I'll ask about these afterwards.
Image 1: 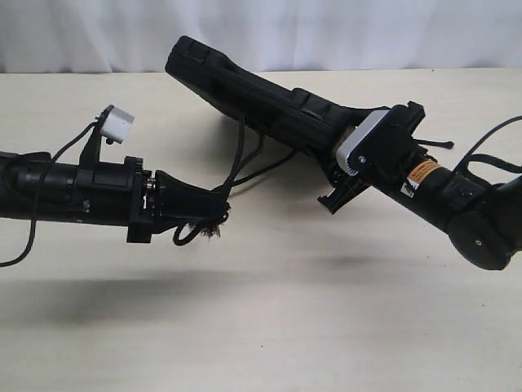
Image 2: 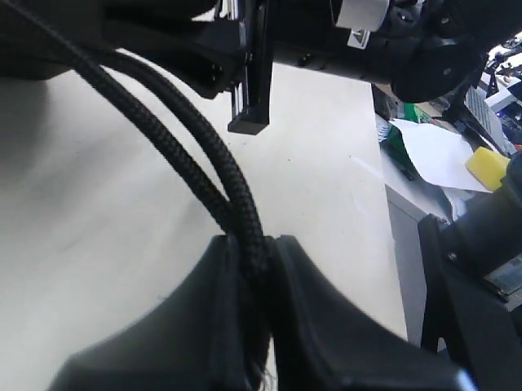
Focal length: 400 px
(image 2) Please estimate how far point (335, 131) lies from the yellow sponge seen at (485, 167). 0.606 meters
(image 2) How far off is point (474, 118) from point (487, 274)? 0.857 meters
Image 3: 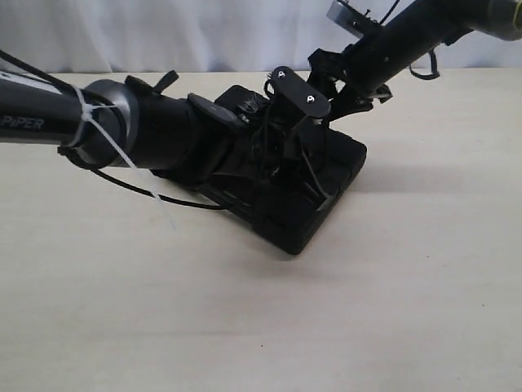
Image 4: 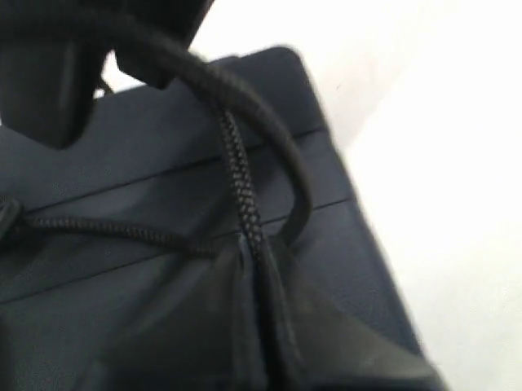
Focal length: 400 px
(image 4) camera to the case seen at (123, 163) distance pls 0.194 meters
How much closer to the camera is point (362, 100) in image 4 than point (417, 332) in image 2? 0.160 meters
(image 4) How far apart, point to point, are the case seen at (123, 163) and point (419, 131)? 0.176 meters
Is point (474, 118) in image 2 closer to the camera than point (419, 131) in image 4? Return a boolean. false
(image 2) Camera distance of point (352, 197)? 0.491 meters
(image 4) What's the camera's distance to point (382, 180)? 0.241 meters
